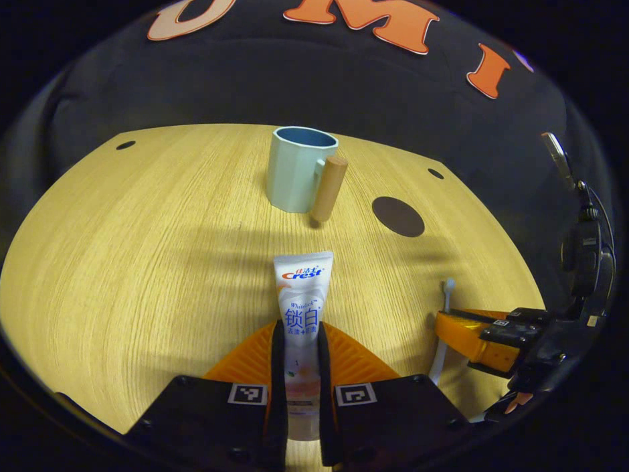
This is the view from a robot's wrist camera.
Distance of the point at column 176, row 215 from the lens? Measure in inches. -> The depth is 9.4 in.
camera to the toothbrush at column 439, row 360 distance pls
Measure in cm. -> 17.2 cm or so.
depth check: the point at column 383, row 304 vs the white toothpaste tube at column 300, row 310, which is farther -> The point at column 383, row 304 is deeper.
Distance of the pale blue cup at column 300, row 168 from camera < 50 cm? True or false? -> true
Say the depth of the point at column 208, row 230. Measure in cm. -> That's 23.6 cm.
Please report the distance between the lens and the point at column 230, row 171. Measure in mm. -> Estimated at 329 mm.
